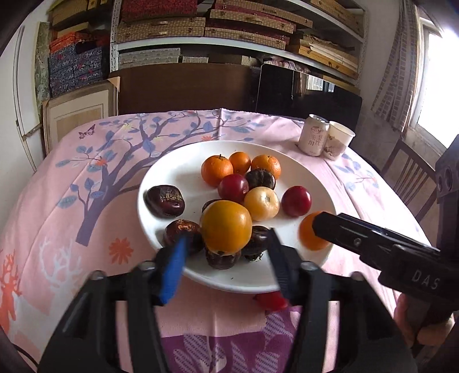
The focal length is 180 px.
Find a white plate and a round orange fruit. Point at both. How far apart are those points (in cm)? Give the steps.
White plate: at (179, 169), depth ≈ 25.9 cm
Round orange fruit: at (268, 162), depth ≈ 25.1 cm
Offset in the image plane ≈ 13.3 cm
Depth offset = 25.9 - 25.1 = 0.8 cm
Straight-line distance = √(offset in the image plane² + depth offset²) = √(13.3² + 0.8²) = 13.3 cm
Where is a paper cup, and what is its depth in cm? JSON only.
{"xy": [340, 135], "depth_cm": 33.7}
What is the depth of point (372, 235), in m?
0.07
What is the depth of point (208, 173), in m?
0.24
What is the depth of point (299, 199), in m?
0.21
